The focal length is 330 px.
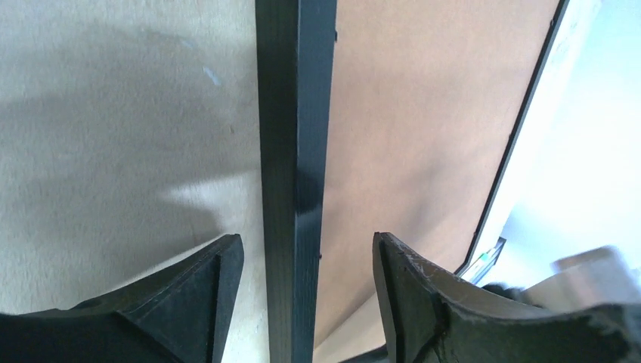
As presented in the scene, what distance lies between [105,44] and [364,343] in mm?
281

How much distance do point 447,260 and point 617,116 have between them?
1.368 feet

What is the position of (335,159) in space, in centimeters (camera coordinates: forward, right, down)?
(18.7, 0.6, -1.5)

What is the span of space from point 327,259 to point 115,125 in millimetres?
155

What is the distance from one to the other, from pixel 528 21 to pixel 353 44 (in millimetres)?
264

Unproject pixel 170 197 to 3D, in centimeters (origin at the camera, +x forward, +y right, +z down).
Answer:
(12.7, -6.1, 0.5)

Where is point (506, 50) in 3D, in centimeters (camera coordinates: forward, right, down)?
(30.7, 17.2, -12.8)

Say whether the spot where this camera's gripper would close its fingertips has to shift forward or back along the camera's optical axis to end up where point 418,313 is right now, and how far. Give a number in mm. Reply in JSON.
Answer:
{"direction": "back", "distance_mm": 59}

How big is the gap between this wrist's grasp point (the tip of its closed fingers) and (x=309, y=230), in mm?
14

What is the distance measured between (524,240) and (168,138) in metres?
0.811

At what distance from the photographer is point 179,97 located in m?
0.114

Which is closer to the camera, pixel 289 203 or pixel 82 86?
pixel 82 86

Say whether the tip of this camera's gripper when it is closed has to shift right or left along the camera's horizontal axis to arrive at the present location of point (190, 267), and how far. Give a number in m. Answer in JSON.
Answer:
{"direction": "left", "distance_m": 0.034}

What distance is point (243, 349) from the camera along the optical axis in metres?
0.203

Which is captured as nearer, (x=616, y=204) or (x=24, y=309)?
(x=24, y=309)

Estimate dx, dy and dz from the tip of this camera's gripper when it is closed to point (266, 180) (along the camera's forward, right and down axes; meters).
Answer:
(0.006, -0.020, -0.027)

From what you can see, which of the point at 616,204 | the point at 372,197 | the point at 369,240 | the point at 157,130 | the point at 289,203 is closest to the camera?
the point at 157,130

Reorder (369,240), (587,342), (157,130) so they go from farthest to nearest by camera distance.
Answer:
(369,240), (157,130), (587,342)

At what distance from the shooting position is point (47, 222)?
0.101 metres

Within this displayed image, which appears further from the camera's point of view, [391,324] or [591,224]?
[591,224]

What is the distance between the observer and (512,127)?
43.1 cm

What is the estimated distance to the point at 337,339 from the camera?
0.275m

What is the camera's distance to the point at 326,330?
0.266m

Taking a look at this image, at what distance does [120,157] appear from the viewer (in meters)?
0.109

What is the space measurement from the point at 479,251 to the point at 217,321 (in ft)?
1.990

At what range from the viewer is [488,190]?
0.479m

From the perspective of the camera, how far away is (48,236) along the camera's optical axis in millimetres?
103
